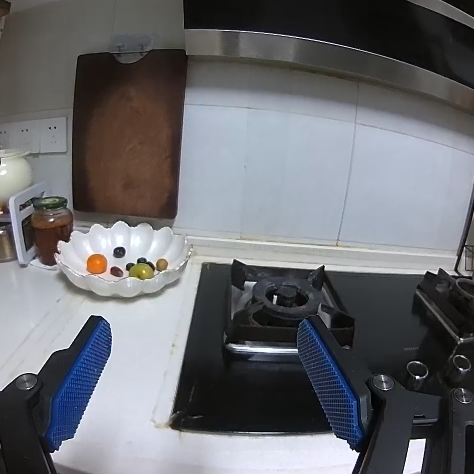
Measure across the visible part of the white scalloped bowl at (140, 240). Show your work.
Real size ≈ 27.6 cm
Edges: (55, 255), (187, 262)
Size in pixels = sqrt((187 - 55)^2 + (262 - 255)^2) = 132 px
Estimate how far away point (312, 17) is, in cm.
44.8
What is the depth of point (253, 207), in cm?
73.1
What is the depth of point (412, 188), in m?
0.672
